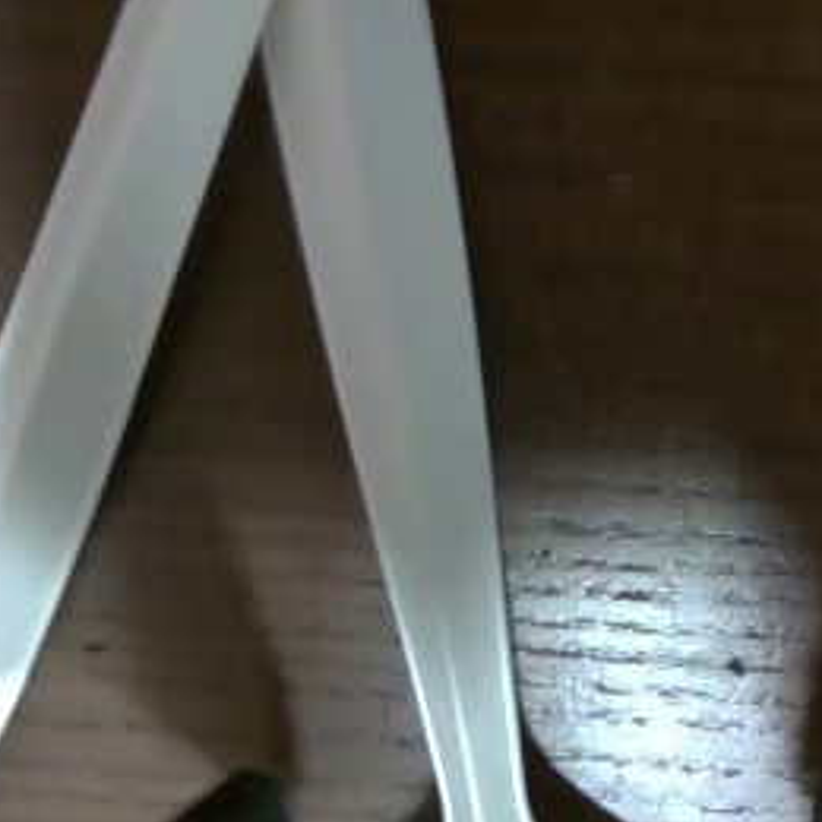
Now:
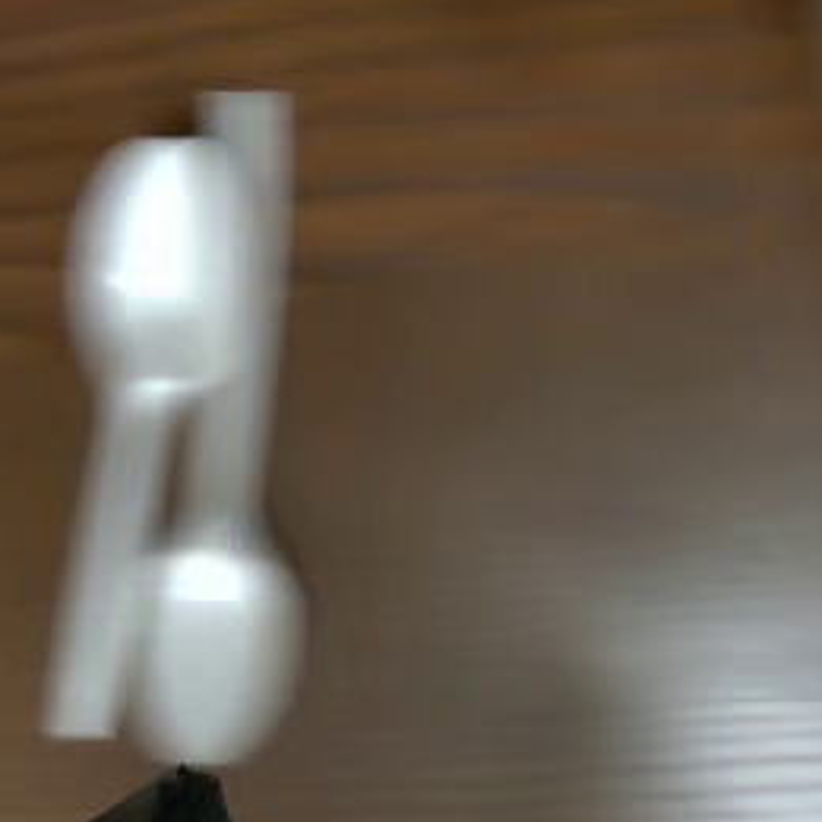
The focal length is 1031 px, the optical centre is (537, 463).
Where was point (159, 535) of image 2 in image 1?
out of view
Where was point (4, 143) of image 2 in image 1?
out of view
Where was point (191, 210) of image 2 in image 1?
out of view
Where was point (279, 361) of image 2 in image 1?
out of view
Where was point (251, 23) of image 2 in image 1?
out of view
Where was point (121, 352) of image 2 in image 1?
out of view
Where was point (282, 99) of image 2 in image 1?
out of view
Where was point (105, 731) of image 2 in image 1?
out of view
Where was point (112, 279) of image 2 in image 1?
out of view
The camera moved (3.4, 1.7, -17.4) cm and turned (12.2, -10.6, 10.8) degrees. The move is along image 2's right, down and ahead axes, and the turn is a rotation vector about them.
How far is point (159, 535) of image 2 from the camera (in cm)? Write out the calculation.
Match in image 1: out of view, so can't triangulate
Estimated depth ≈ 26.8 cm
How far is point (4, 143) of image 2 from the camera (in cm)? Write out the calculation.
Match in image 1: out of view, so can't triangulate
Estimated depth ≈ 24.6 cm
